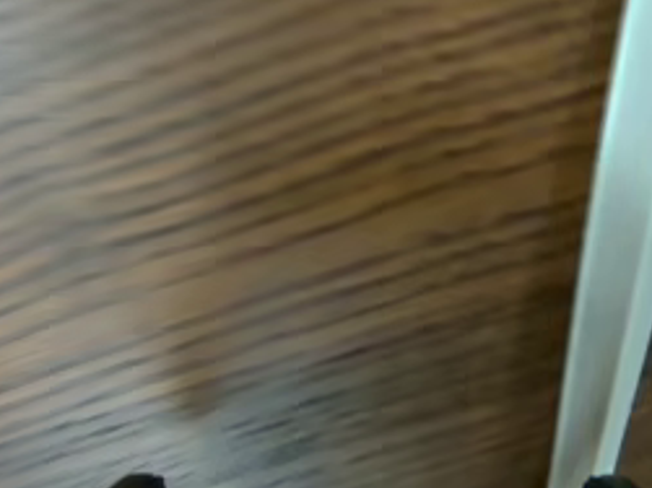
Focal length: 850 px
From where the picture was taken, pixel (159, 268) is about 0.10 m away.
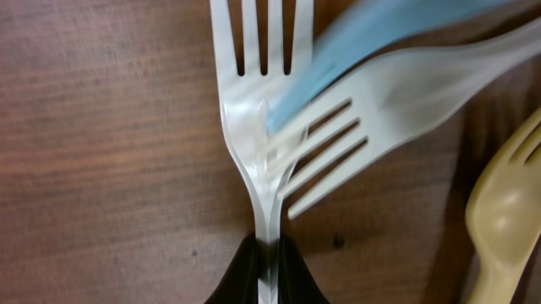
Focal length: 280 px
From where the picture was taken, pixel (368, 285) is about 0.10 m away.
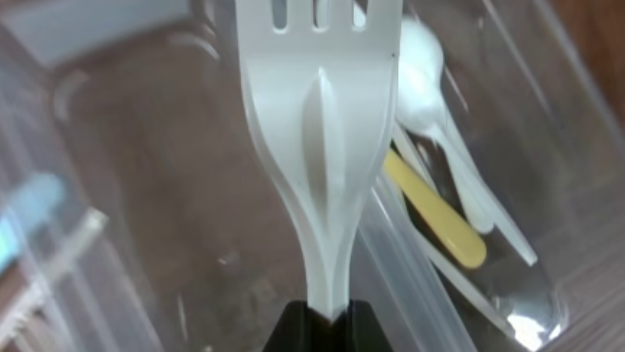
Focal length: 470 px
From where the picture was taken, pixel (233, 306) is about 0.28 m away.
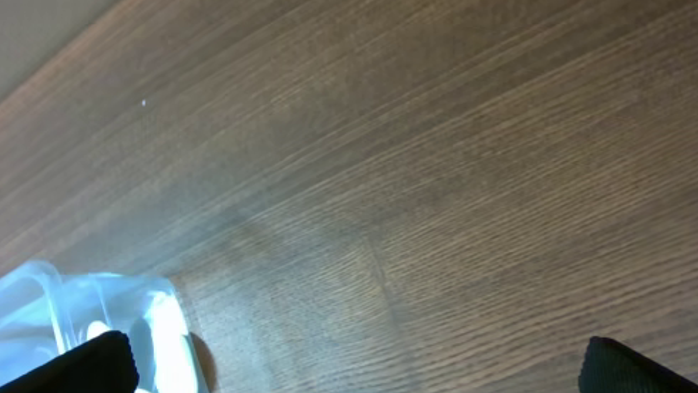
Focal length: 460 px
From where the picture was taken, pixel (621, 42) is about 0.24 m away.
